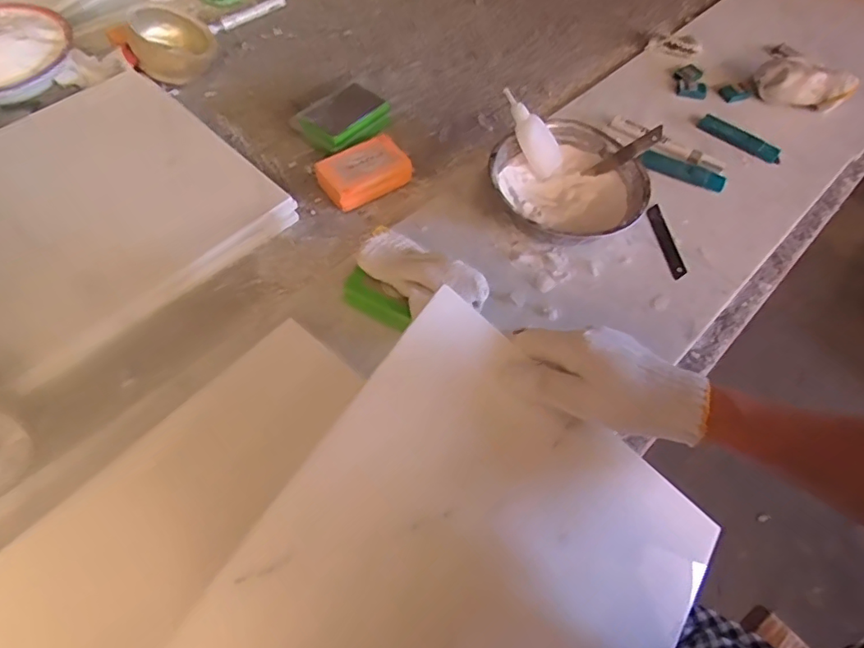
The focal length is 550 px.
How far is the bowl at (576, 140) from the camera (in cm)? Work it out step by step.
Opposite edges: (490, 180), (650, 181)
Real size ≈ 17.3 cm
Size in the image = √((650 - 490)² + (181 - 180)²) = 160 px
Depth = focal length · real size / size in the image = 550 · 17.3 / 160 = 59.5 cm
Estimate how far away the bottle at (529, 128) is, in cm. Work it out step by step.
Opposite edges: (506, 87), (548, 178)
Real size ≈ 10.8 cm
Size in the image = √((548 - 506)² + (178 - 87)²) = 100 px
Depth = focal length · real size / size in the image = 550 · 10.8 / 100 = 59.4 cm
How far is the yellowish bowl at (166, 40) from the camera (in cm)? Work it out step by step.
Opposite edges: (129, 44), (217, 44)
Real size ≈ 11.0 cm
Size in the image = 217 - 129 = 88 px
Depth = focal length · real size / size in the image = 550 · 11.0 / 88 = 68.8 cm
